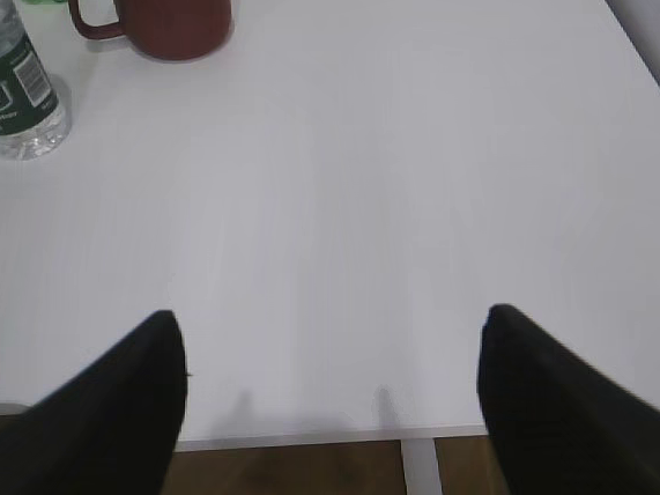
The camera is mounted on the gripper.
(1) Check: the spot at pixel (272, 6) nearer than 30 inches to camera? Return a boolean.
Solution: True
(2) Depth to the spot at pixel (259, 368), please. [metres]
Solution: 0.301 metres
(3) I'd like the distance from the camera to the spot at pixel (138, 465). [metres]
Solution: 0.098 metres
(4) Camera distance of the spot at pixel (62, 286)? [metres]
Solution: 0.333 metres
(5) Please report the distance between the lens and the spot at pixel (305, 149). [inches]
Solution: 15.3 inches
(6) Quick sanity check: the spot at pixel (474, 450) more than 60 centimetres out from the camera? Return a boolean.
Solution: False
